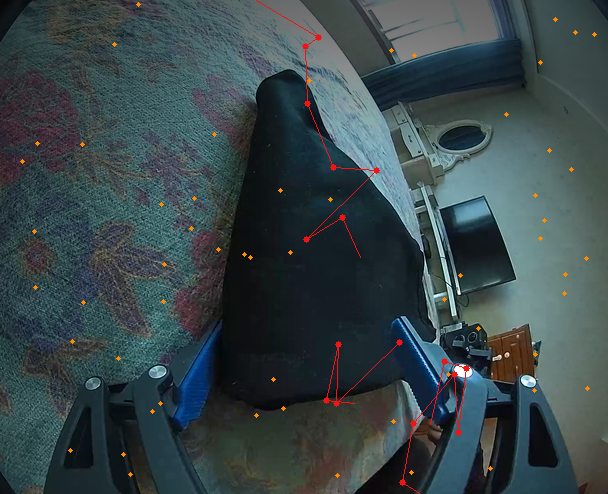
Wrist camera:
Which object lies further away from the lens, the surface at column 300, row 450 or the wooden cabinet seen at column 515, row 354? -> the wooden cabinet seen at column 515, row 354
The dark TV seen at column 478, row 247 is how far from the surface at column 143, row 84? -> approximately 2.189 m
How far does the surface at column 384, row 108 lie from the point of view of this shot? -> approximately 2.800 m
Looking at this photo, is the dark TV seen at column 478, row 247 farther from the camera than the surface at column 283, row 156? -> yes
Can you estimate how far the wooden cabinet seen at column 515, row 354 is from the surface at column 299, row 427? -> approximately 1.803 m
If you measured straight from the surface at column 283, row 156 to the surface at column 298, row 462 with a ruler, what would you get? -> approximately 0.206 m
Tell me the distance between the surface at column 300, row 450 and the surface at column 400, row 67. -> approximately 3.361 m
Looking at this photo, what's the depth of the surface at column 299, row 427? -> approximately 0.136 m
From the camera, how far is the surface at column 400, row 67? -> approximately 2.287 m
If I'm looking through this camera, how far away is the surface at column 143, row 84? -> approximately 0.096 m
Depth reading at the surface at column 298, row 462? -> approximately 0.122 m
